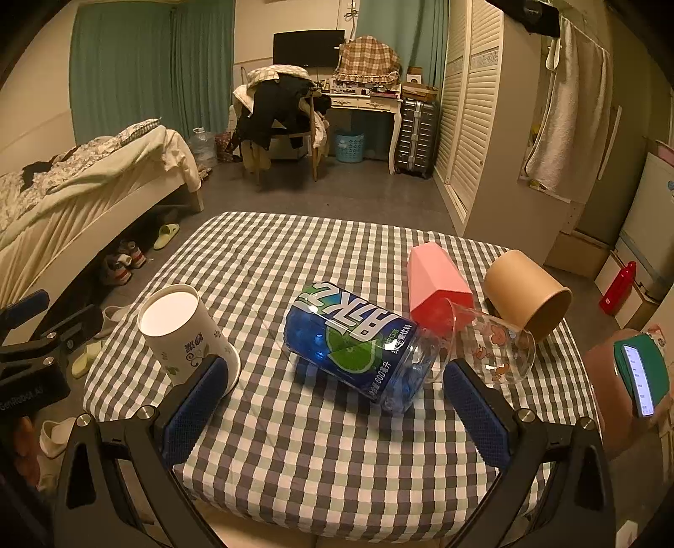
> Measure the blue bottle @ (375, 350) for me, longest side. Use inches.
4.3 inches
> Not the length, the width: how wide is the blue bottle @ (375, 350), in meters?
0.058 meters
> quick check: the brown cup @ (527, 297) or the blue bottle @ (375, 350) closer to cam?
the blue bottle
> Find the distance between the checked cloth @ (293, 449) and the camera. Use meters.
0.160 meters
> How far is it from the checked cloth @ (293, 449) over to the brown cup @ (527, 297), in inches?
9.7 inches
